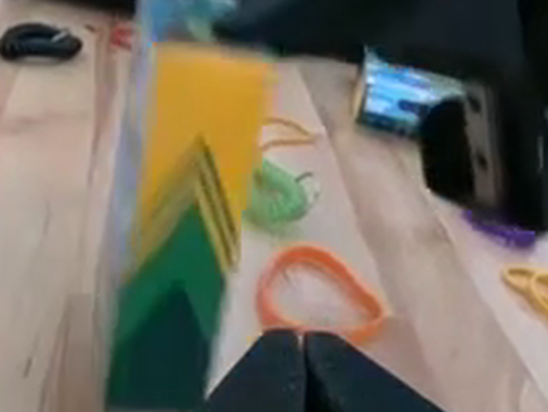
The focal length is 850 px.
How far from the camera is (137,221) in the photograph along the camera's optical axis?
193 millimetres

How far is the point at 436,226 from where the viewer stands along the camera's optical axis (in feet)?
1.471

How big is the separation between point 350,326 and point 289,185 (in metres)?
0.104

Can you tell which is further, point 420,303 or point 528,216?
point 420,303

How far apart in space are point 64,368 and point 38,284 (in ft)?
0.153

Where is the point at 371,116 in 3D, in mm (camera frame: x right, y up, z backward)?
(61, 56, -546)

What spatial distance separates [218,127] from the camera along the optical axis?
18.8 cm

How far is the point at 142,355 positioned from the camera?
209mm

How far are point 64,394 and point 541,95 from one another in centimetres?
17.1

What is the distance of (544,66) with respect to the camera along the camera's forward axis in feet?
0.825

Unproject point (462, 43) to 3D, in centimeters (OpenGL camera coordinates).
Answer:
(5.0, 4.4, -23.3)

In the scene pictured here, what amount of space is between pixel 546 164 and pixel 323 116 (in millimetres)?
297

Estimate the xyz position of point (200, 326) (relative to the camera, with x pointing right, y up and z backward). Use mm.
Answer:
(-18, -30, -208)

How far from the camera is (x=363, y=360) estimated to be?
0.311 feet

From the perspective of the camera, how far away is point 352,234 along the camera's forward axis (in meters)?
0.412

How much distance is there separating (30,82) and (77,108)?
0.036m

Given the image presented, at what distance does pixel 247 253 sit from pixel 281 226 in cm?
3.6

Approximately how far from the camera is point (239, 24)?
0.209 meters

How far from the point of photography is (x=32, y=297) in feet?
0.984
